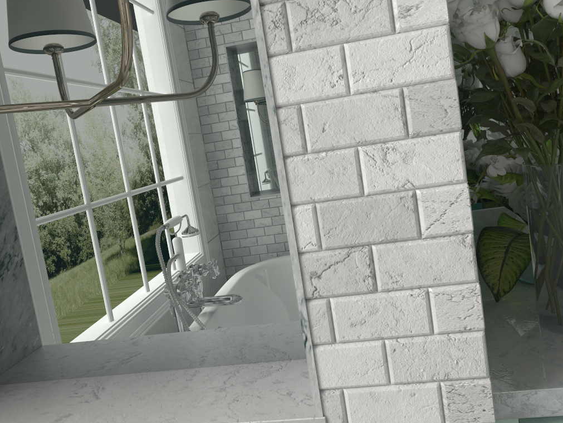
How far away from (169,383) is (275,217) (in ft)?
1.15

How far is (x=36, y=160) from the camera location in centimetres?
91

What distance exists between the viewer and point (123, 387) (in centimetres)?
90

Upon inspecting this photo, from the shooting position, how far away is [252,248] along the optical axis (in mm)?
880

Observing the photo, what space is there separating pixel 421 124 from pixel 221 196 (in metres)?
0.38

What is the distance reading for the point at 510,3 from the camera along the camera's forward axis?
0.76m

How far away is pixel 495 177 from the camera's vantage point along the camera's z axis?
1.07m

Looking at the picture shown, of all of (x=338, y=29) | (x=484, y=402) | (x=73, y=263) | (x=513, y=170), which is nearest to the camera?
(x=338, y=29)

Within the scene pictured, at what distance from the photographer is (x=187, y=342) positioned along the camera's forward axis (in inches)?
36.6

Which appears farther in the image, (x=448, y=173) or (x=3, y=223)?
(x=3, y=223)

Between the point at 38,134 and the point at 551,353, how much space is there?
38.3 inches

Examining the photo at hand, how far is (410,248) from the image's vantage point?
0.66 meters

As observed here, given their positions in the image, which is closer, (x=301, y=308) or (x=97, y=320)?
(x=301, y=308)

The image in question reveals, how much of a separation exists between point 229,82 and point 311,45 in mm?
241

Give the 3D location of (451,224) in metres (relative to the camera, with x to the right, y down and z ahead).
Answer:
(0.22, 0.02, 0.65)

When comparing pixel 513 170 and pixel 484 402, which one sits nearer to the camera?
pixel 484 402

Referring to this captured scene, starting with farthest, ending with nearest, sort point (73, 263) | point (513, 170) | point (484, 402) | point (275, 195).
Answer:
point (513, 170) → point (73, 263) → point (275, 195) → point (484, 402)

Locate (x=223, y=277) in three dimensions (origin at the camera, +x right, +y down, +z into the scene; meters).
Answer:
(-0.11, 0.12, 0.90)

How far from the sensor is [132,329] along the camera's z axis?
3.08ft

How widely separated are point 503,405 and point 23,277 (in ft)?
2.84

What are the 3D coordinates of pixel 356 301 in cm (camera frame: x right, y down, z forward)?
(10, 12, 68)

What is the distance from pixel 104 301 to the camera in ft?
3.08

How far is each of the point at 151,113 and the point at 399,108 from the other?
1.47 feet
